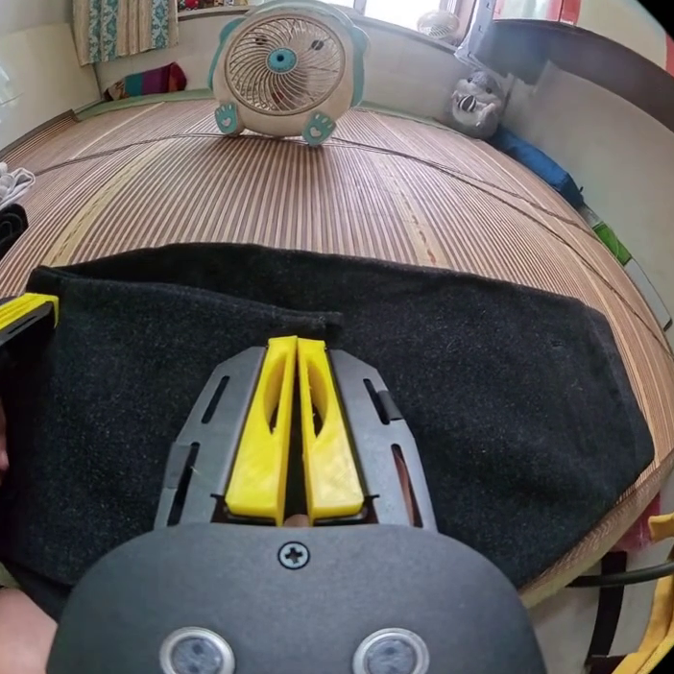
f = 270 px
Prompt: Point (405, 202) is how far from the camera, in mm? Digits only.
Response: 390

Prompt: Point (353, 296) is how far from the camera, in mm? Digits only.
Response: 229

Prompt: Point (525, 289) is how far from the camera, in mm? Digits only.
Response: 282

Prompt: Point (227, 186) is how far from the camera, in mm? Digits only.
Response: 328

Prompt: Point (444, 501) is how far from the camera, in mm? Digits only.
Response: 157

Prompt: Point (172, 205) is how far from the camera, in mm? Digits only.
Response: 284

